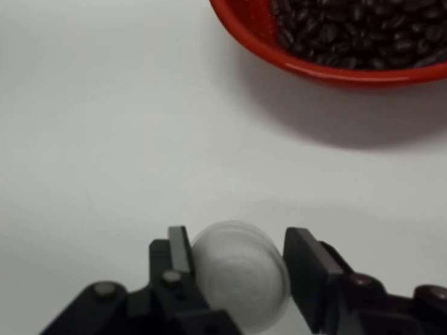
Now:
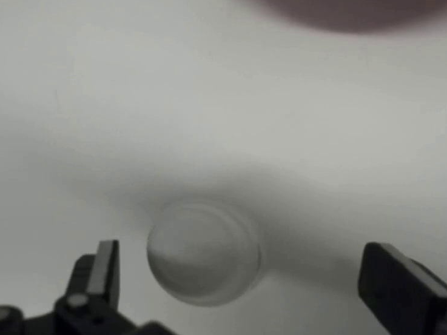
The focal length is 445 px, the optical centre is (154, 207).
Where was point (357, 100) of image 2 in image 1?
[376, 211]
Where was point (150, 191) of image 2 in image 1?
hidden
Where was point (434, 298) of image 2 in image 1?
on the gripper
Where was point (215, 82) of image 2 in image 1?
[241, 191]
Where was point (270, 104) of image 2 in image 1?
[294, 212]
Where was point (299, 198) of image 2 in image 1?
hidden
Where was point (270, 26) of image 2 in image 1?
[291, 142]
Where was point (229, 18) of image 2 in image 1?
[252, 134]
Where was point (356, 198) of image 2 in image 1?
hidden
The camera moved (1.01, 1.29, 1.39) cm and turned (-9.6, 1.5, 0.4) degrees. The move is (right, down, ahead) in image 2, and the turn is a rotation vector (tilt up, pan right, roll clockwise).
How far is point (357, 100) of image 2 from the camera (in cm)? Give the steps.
Match in image 1: (376, 211)
Lens distortion: small
With the camera's turn undone = (376, 211) rotated by (9.6, -1.5, -0.4) degrees = (364, 135)
Parallax in y = 135 − 100 = 35 px
Pixels from centre = 135 − 207 = -72 px
Depth = (focal length × move down − pixels from centre × move ahead) / parallax = (445 × 1.29 − (-72) × 1.39) / 35 = (574.05 − (-100.08)) / 35 = 674.13 / 35 = 19.3 cm
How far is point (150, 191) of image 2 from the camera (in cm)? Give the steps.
Match in image 1: hidden, so can't triangulate
Estimated depth ≈ 21.7 cm
